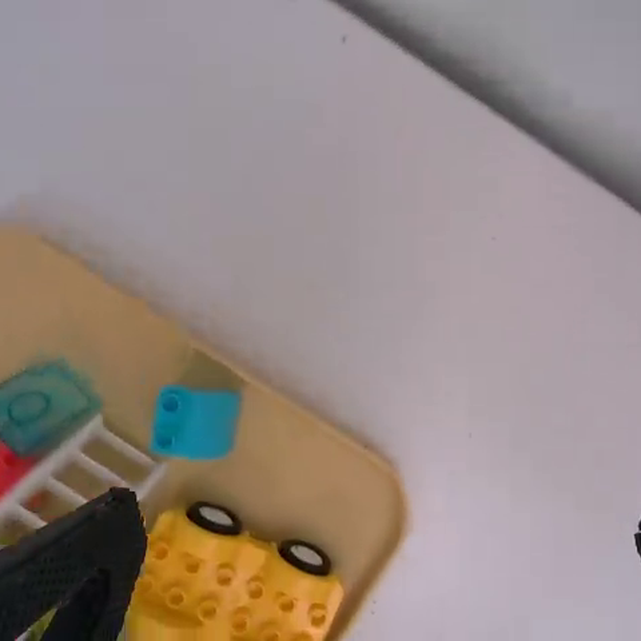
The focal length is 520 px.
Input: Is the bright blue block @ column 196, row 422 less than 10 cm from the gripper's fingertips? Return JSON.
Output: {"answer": false}
